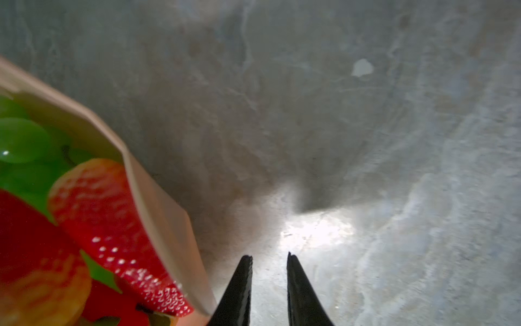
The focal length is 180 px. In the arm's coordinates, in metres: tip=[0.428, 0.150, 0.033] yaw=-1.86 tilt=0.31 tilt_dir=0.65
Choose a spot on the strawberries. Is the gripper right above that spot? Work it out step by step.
Strawberries: at (107, 215)
Spot straight below the gripper: (276, 231)
Gap right in the image ≈ -0.061 m
Gap up in the image ≈ 0.033 m
Image right, in the arm's axes = (cos(yaw), sin(yaw)) = (cos(-1.86), sin(-1.86)) = (-0.285, -0.958)
Image up, in the arm's axes = (-sin(yaw), cos(yaw)) = (0.958, -0.285)
Move = gap right × image right + gap up × image up = -0.061 × (-0.285, -0.958) + 0.033 × (0.958, -0.285) = (0.049, 0.049) m
Goal = tip + move = (0.428, 0.150) + (0.049, 0.049) = (0.477, 0.199) m
Distance to move = √(0.049² + 0.049²) = 0.069 m
Lined up (within 0.02 m)? 0.069 ≥ 0.02, so no
